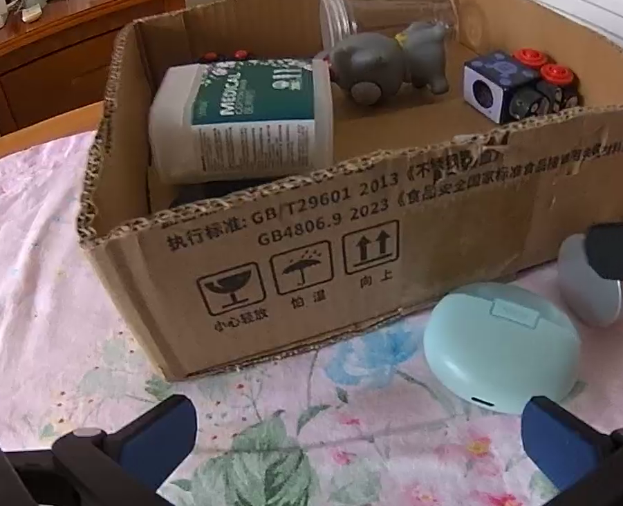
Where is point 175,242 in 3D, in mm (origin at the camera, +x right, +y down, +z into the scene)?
(-39, -3, 146)

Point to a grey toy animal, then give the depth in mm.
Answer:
[386, 64], 274 mm

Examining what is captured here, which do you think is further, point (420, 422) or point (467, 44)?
point (467, 44)

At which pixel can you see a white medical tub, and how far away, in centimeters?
(245,126), 21.8 centimeters

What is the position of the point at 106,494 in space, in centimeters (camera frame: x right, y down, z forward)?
(-3.4, 3.8, 7.2)

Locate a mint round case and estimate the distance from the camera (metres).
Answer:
[500,344], 0.167 metres

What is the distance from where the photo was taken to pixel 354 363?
0.19m

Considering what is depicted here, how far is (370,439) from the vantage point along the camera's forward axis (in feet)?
0.55

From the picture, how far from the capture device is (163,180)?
237 mm

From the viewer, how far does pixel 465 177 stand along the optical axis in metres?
0.16

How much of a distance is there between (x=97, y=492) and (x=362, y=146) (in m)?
0.22

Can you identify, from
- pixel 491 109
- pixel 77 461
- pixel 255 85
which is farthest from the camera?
pixel 491 109

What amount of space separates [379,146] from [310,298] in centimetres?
11.6

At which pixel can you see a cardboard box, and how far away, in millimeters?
(504, 202), 175 millimeters

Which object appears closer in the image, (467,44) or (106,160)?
(106,160)

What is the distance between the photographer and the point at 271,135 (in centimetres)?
22.2

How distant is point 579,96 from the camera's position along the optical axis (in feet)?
0.85

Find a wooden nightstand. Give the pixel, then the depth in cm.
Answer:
(82, 23), 88.8 cm

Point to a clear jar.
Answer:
(386, 12)

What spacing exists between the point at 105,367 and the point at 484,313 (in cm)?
15.3

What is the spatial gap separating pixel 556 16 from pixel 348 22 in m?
0.13

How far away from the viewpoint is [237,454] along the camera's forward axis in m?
0.17

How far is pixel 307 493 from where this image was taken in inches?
6.19
